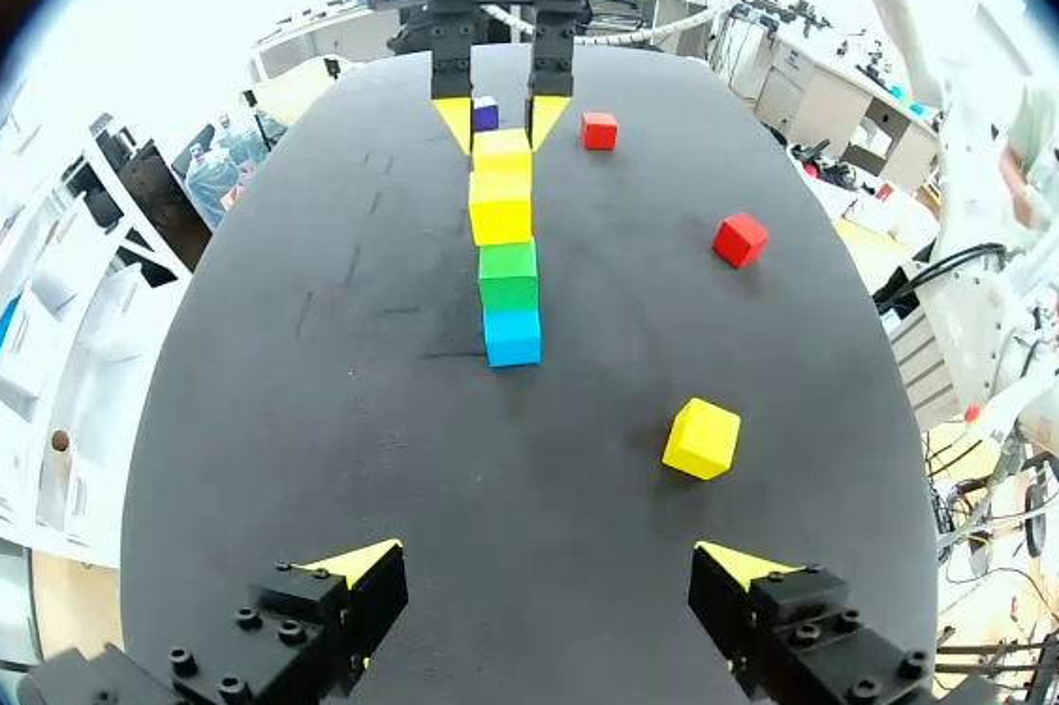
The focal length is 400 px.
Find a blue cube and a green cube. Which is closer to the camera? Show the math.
Blue cube: at (510, 329), depth ~ 21.3 cm
Green cube: at (505, 264), depth ~ 19.2 cm
Comparison: 19.2 < 21.3
Answer: green cube
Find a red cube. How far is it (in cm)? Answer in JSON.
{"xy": [740, 243], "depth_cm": 25.8}
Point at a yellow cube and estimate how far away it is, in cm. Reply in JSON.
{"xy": [702, 442], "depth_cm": 19.2}
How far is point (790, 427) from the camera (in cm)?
22.6
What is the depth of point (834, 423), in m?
0.23
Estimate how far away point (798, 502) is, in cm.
20.7
